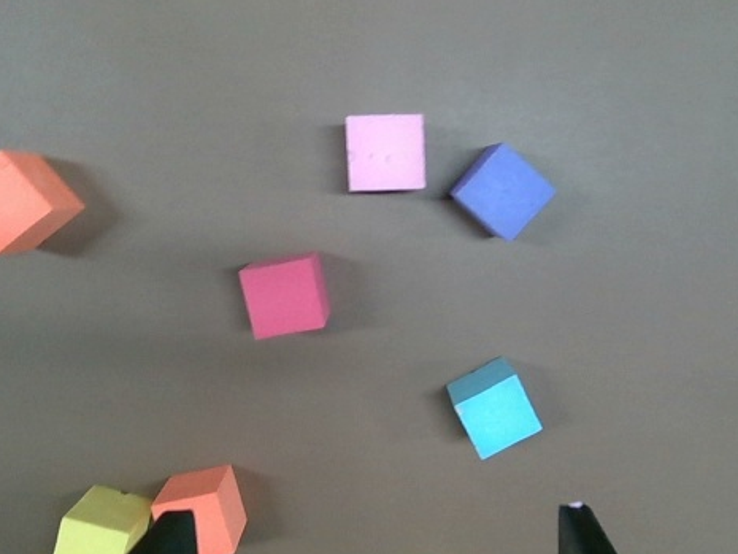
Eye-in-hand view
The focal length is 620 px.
the surface at (440, 402) depth (from camera):
58.7cm
the surface at (672, 507) depth (from camera):
59.8cm
the surface at (123, 310) depth (from camera):
58.0cm
the surface at (388, 462) depth (from camera):
59.7cm
the surface at (589, 56) depth (from camera):
53.8cm
